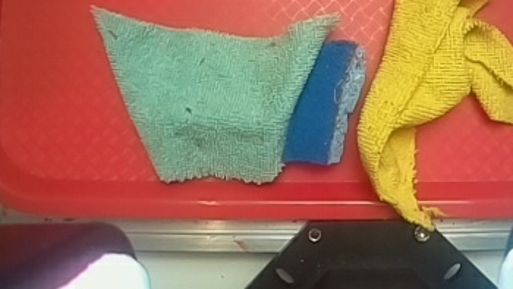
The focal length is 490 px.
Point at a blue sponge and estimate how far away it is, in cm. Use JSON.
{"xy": [329, 101], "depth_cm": 27.7}
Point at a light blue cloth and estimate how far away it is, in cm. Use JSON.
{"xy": [208, 96], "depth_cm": 28.2}
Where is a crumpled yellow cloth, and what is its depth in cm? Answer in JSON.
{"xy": [443, 74], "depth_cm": 27.5}
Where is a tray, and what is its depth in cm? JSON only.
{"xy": [321, 185], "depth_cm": 28.6}
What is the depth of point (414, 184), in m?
0.281
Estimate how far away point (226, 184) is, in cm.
28.8
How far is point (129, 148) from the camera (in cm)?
29.4
